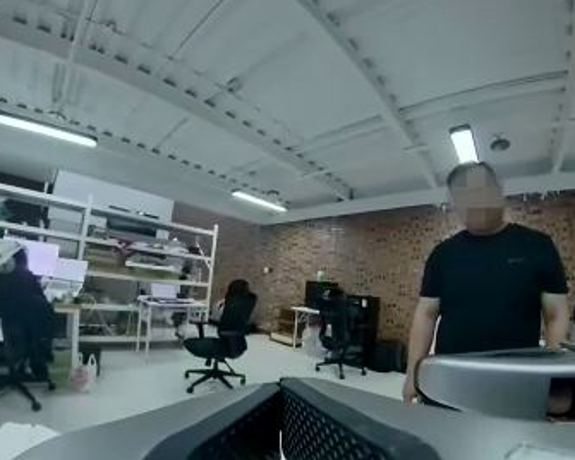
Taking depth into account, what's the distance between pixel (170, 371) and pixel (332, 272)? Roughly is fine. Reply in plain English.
I'd say 3.0 metres.
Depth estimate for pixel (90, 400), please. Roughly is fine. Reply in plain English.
Close to 1.5 metres.
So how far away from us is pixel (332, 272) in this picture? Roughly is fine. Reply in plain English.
About 4.4 metres.
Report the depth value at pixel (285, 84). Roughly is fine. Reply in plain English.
The depth is 2.2 metres.
